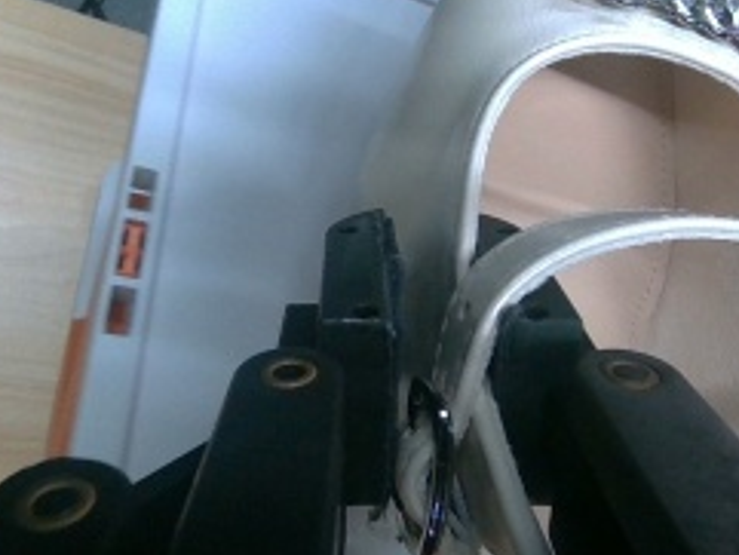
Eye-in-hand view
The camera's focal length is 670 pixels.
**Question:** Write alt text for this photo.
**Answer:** A black robotic gripper holds the strap of a silvery-white shoe above a pale surface.

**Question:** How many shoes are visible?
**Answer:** There is one shoe visible.

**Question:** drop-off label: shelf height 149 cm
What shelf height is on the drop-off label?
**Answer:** 149 cm

**Question:** What distance is the white slingback shoe near [614, 188] from the camera at? Round it. Say it as you would aloud.
**Answer:** sixteen centimetres

**Question:** How far does point [535, 363] lie from the point of view of this shot? Round it. Say it as you would aloud.
**Answer:** eight centimetres

**Question:** Estimate the distance from the camera to point [167, 265]. Round it. Say it as you would aloud.
**Answer:** fourteen centimetres

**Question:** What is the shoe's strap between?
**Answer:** The strap is between the two black jaws of the gripper.

